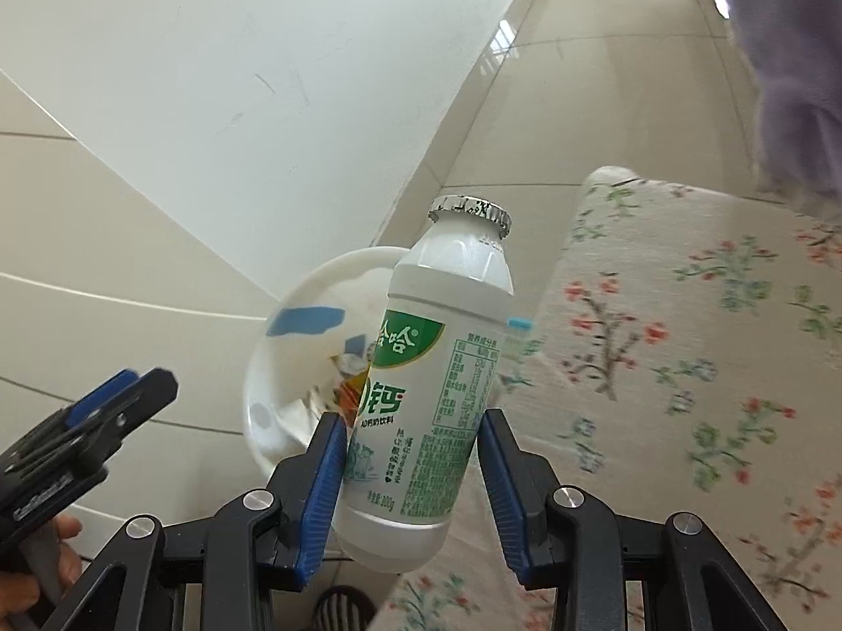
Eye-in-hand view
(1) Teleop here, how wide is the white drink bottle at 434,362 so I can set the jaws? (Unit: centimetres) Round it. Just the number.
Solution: 3
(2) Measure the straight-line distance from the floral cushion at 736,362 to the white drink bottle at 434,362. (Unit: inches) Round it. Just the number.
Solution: 6
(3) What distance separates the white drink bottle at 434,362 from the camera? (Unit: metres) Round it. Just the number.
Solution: 0.10
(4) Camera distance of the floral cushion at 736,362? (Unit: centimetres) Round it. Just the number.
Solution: 14
